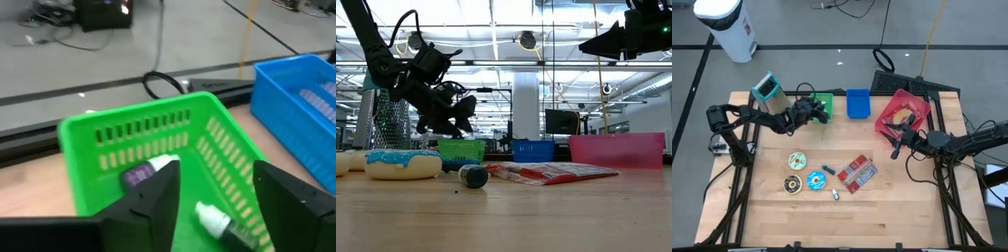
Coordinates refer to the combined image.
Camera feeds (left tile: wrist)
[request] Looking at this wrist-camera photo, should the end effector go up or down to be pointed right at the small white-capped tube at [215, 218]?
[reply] down
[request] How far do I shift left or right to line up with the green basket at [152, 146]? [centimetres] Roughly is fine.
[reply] left 5
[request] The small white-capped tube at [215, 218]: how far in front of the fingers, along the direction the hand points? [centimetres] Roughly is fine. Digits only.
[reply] 3
